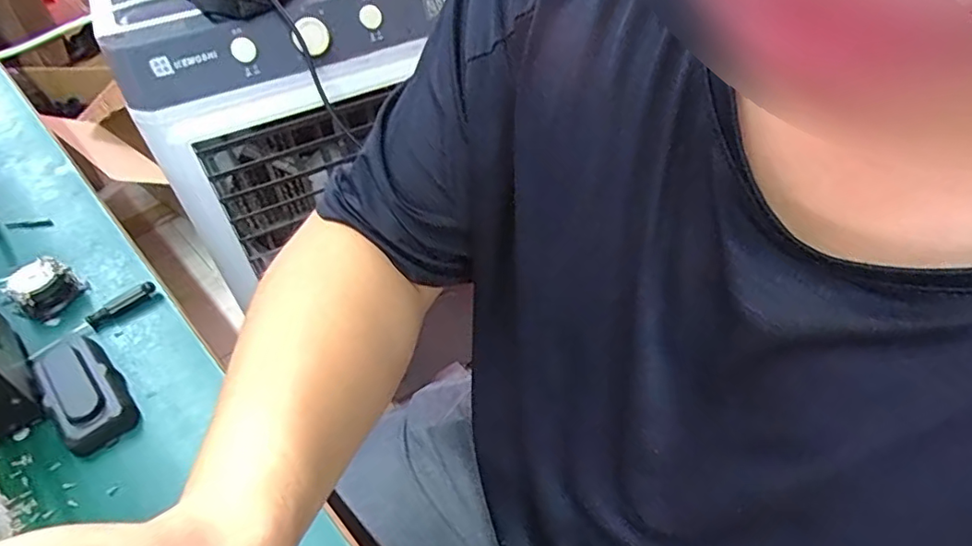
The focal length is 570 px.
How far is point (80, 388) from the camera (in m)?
0.441
